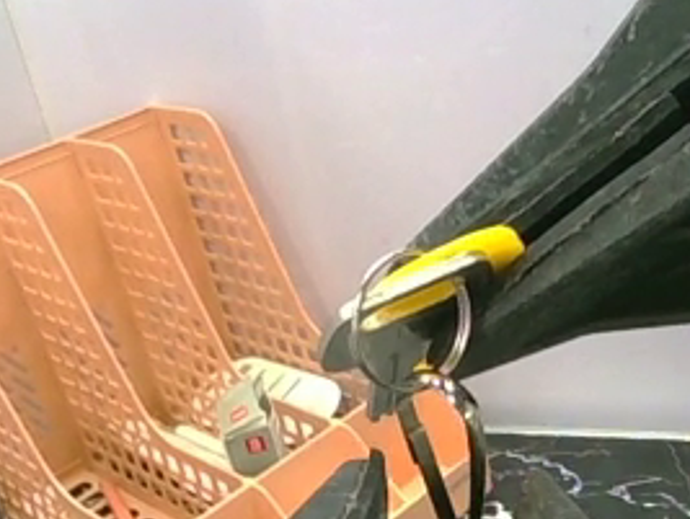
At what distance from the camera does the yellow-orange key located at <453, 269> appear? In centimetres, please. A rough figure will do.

Its depth is about 13 cm.

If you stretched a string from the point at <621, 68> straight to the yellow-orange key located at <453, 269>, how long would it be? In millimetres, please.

That's roughly 33 mm.

